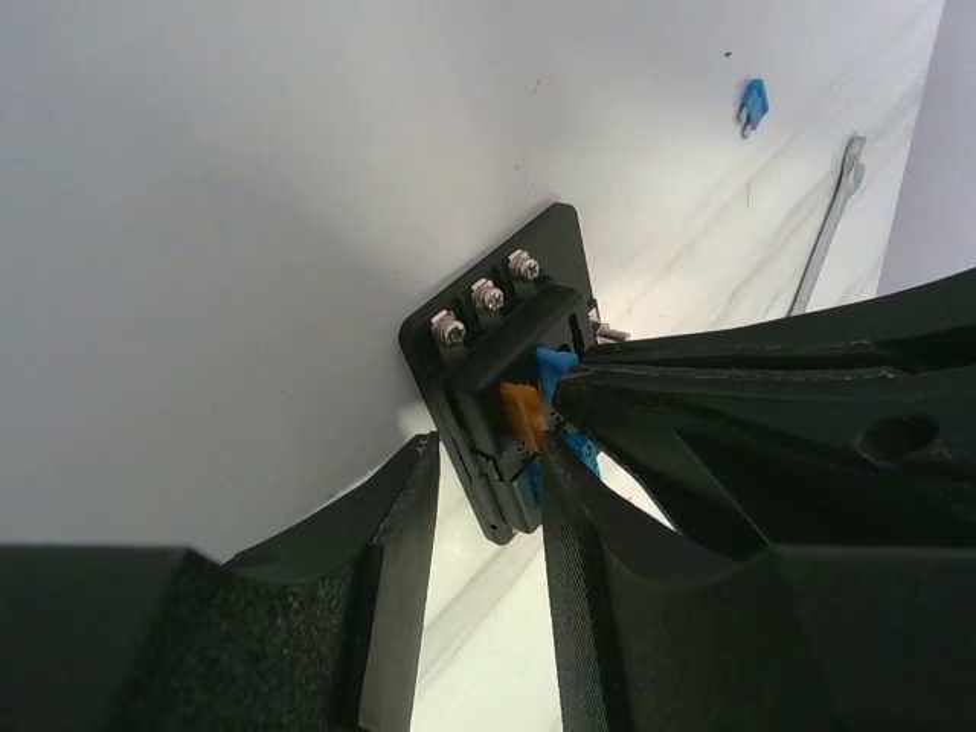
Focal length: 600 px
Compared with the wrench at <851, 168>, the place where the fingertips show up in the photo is lower.
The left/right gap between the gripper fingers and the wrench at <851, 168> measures 24.4 centimetres to the right.
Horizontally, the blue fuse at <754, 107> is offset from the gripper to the right.
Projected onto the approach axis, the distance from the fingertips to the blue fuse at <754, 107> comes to 17.2 centimetres.
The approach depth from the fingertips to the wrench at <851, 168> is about 26.6 centimetres.
